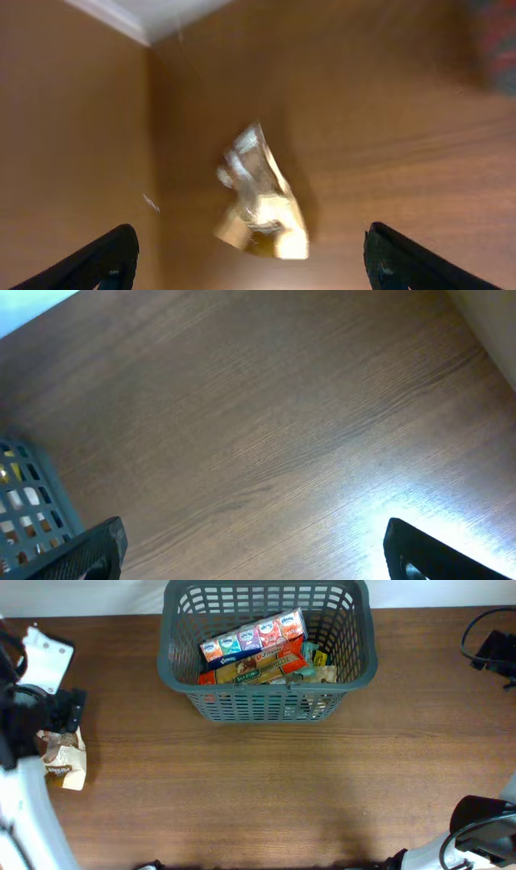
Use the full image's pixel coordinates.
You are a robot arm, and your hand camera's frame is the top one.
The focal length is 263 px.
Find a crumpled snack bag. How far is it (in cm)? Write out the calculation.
Pixel: (262, 204)
Edges: (261, 126), (261, 256)
Size in pixels = 256 - 126 = 130 px
Real size: about 23.3 cm
Distance = focal length * real size / size in pixels = 263 * 23.3 / 130 = 47.1 cm
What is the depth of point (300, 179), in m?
0.462
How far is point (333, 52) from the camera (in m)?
0.466
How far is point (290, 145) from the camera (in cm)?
47.8
